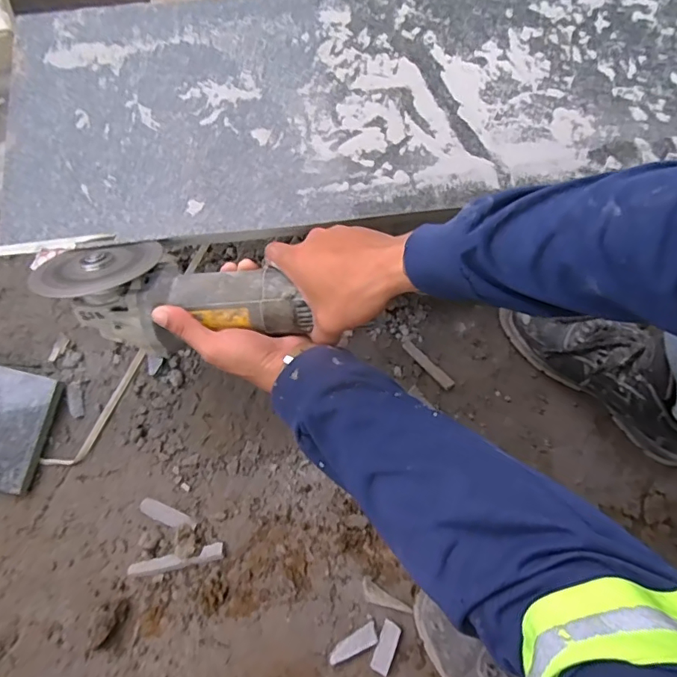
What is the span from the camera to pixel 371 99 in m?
0.494

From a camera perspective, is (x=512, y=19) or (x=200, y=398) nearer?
(x=512, y=19)

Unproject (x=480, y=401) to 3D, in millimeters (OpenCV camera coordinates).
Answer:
(176, 78, 631)

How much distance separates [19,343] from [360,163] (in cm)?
49.9

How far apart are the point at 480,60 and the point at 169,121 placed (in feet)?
1.011

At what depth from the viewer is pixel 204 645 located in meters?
0.565

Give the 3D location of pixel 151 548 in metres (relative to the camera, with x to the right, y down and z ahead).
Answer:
(-0.214, 0.241, 0.586)

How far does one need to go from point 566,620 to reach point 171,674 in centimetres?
49.3

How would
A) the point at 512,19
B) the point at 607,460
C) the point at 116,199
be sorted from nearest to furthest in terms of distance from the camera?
the point at 116,199, the point at 512,19, the point at 607,460

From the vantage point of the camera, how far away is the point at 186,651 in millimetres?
568

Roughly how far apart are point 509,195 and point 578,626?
0.811ft

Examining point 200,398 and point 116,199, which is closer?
point 116,199

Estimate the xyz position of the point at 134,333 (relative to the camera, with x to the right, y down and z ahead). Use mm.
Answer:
(-169, -4, 424)

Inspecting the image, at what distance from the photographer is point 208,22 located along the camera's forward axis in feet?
1.701

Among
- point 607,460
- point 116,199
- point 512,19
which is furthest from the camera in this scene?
point 607,460

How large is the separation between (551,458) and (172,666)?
1.619 feet

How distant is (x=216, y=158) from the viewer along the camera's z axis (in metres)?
0.476

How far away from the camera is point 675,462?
0.590 m

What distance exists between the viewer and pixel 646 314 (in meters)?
0.297

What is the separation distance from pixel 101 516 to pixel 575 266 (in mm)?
579

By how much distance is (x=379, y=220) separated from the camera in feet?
1.537

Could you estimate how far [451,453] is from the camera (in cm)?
32.5

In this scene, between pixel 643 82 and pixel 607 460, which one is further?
pixel 607 460
